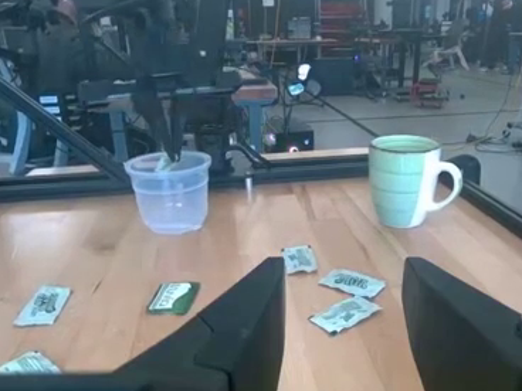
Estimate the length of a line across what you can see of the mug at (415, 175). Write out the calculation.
Physical size ≈ 11.7 cm
Endpoints: (415, 136), (415, 225)
Size in the image = 225 - 136 = 89 px
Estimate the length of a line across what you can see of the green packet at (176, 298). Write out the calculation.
Physical size ≈ 4.0 cm
Endpoints: (153, 298), (195, 298)
Size in the image = 195 - 153 = 42 px
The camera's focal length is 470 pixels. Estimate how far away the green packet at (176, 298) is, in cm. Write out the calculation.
Depth = focal length * physical size / size in the image = 470 * 4.0 / 42 = 44.8 cm
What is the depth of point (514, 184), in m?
3.456
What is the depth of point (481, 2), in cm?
441.6
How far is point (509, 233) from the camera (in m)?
0.574
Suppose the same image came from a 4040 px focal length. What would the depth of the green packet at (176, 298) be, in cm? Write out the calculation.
Depth = focal length * physical size / size in the image = 4040 * 4.0 / 42 = 384.8 cm
